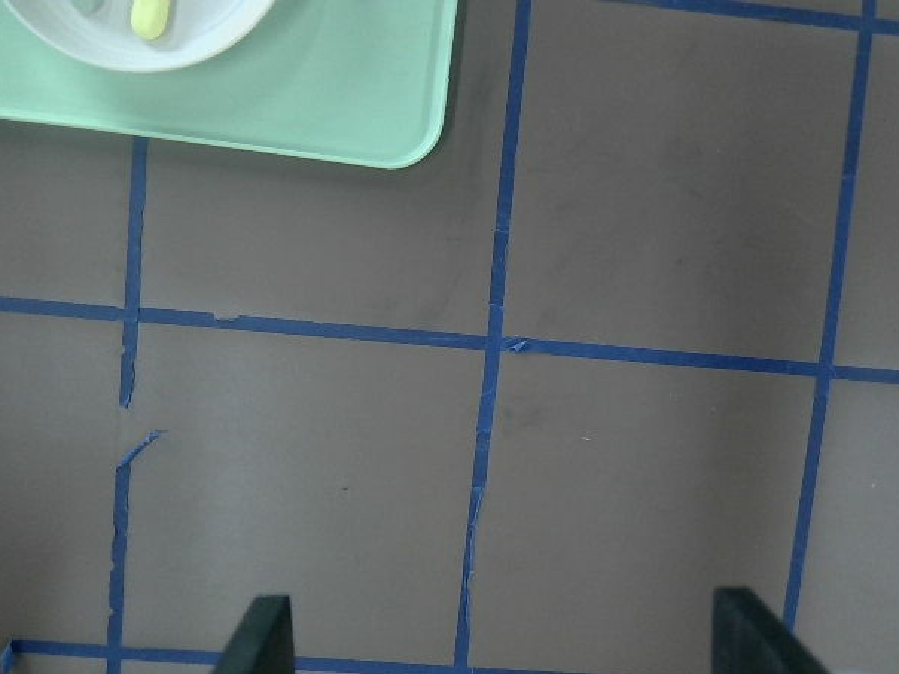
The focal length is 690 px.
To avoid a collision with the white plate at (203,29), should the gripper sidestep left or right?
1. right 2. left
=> 1
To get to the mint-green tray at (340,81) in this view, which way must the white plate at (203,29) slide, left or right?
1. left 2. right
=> 2
